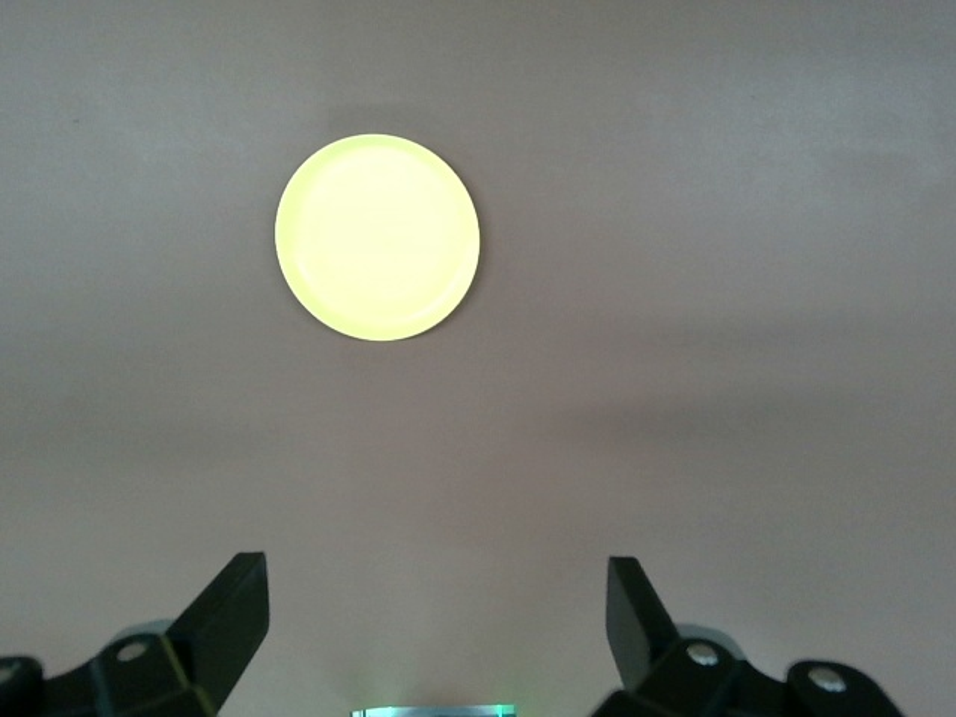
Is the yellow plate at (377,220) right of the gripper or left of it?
left
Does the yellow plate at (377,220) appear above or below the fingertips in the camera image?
above
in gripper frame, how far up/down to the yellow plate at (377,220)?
146 mm up
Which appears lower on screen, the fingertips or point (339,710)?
point (339,710)
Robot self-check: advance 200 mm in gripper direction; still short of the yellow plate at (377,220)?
yes
